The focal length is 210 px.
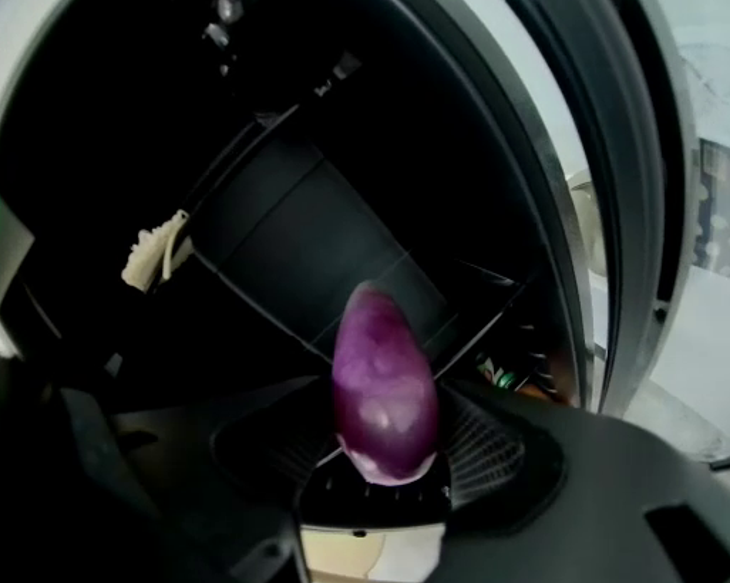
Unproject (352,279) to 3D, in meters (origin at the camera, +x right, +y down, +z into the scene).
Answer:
(-0.024, -0.022, 0.396)

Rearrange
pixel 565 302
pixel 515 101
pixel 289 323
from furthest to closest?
pixel 289 323 → pixel 565 302 → pixel 515 101

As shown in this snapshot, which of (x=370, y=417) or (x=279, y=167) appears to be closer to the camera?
(x=370, y=417)

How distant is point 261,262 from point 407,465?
37.1 cm

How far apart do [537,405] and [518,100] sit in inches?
4.59

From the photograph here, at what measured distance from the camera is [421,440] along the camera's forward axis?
0.076 m

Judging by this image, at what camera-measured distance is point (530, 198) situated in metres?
0.082

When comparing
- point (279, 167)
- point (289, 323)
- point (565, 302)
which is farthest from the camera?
point (289, 323)

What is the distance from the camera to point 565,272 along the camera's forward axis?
0.329ft

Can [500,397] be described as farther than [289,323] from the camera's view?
No

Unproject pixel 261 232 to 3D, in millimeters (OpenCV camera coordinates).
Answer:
(-179, -98, 345)

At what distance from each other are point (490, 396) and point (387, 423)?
0.128 feet

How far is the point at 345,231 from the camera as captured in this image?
0.362m

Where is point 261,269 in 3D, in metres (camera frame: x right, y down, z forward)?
(-0.185, -0.037, 0.367)

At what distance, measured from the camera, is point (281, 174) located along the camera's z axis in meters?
0.315

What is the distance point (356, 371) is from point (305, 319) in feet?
1.124

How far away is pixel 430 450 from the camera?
78 millimetres

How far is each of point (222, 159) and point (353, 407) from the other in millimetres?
408

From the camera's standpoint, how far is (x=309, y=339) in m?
0.428

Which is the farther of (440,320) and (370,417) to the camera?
(440,320)

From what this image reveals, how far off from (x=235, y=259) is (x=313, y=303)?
162mm

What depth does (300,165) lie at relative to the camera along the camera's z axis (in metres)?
0.314

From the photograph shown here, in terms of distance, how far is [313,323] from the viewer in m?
0.417
